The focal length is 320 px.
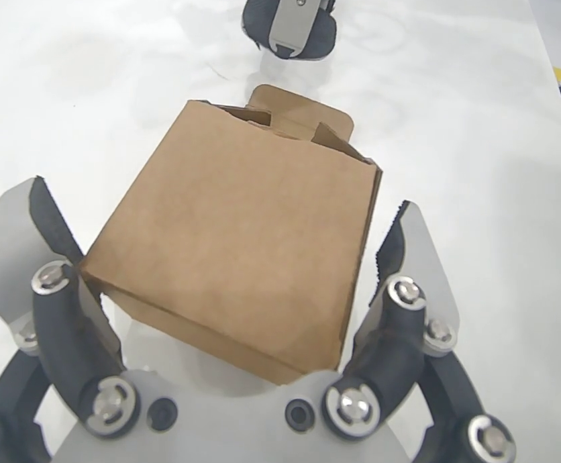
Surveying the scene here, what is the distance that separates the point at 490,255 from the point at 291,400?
0.202 m

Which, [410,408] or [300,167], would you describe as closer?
[300,167]

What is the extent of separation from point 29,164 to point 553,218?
36.1 cm

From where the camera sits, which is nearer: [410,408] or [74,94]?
[410,408]

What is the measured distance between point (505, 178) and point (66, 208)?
304mm

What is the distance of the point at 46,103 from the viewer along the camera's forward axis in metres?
0.202

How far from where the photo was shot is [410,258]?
103mm

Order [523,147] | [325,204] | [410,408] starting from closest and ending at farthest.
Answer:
[325,204], [410,408], [523,147]

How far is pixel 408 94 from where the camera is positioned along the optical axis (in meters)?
0.270

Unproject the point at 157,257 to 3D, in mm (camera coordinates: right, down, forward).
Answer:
(-38, 8, 97)

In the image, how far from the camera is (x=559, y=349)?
203mm

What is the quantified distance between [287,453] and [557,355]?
21.3 cm

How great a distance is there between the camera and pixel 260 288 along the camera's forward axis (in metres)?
0.099

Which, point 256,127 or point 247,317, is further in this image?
point 256,127

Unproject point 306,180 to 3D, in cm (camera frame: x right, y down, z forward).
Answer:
(0.9, -1.9, 11.9)

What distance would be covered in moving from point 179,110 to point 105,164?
0.221 ft

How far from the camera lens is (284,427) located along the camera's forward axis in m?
0.063

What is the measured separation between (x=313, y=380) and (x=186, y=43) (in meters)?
0.276

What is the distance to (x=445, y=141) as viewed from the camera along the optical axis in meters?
0.255

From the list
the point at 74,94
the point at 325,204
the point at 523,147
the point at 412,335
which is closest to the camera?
the point at 412,335

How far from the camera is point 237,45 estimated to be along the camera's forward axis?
10.18 inches

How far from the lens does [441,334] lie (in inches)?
3.53

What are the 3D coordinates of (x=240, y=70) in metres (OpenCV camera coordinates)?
(-0.032, -0.132, 0.248)
